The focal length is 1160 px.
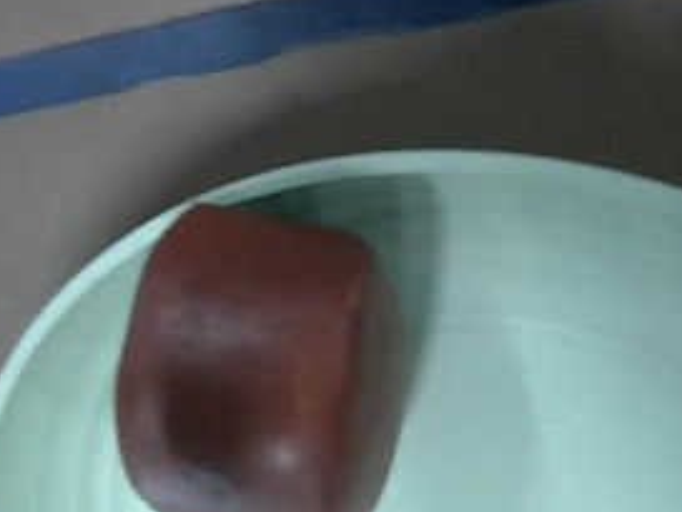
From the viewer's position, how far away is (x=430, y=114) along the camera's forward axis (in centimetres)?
19.0

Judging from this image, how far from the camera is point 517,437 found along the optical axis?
8.08 inches

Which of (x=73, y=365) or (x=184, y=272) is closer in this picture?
(x=184, y=272)

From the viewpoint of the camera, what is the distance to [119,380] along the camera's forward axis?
0.177m

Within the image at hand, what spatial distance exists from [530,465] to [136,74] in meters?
0.098

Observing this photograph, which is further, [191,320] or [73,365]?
[73,365]

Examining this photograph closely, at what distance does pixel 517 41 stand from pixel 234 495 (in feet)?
0.270

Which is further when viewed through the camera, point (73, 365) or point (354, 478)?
point (73, 365)

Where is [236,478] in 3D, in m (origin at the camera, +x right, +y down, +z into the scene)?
(-0.015, 0.033, 0.174)

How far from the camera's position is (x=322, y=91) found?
19.3cm

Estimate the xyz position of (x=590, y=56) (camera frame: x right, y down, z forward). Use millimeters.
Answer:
(38, -31, 179)

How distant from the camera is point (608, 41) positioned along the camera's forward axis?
0.177m

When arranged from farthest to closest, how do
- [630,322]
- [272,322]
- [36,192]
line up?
[36,192], [630,322], [272,322]

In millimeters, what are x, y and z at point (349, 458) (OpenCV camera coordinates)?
(1, 30, 174)

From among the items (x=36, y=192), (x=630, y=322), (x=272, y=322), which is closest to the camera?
(x=272, y=322)

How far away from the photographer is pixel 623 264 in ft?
0.599

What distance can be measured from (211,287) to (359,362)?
0.024 m

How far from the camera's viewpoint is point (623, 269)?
0.601 feet

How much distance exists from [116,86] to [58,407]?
0.058 meters

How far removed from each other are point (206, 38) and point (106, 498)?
0.089m

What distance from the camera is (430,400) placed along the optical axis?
0.206 m

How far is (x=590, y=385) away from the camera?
7.75 inches

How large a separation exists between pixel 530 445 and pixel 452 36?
0.073m
